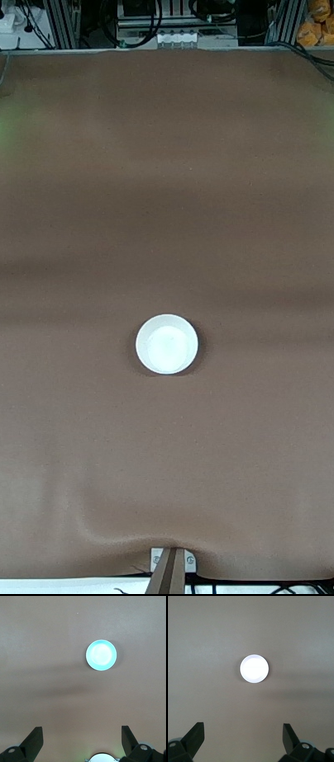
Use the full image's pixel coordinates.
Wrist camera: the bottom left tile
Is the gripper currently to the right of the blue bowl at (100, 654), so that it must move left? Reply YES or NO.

NO

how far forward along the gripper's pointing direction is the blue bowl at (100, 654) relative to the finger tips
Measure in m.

0.413

